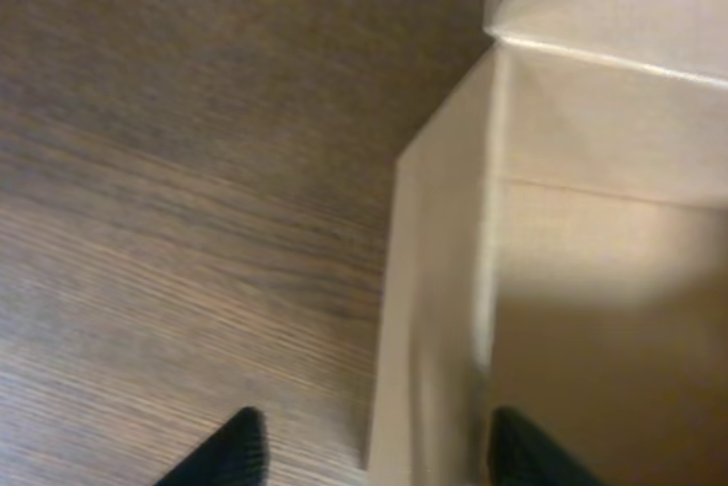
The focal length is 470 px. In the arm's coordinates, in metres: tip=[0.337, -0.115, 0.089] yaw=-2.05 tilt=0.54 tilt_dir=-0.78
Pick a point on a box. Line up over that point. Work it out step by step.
Box: at (618, 290)
Going straight down, the gripper lands at: (339, 358)
Gap right in the image: about 0.121 m
Gap up in the image: about 0.029 m
Image right, in the arm's axes = (cos(yaw), sin(yaw)) = (cos(-2.05), sin(-2.05)) = (-0.461, -0.887)
Image up, in the arm's axes = (-sin(yaw), cos(yaw)) = (0.887, -0.461)
Move = gap right * image right + gap up * image up = 0.121 * (-0.461, -0.887) + 0.029 * (0.887, -0.461) = (-0.030, -0.121) m
Target = tip + move = (0.337, -0.115) + (-0.030, -0.121) = (0.307, -0.236) m
Length of the move = sqrt((-0.030)^2 + (-0.121)^2) = 0.125 m
Lined up before moving (within 0.02 m)? 0.125 >= 0.02, so no
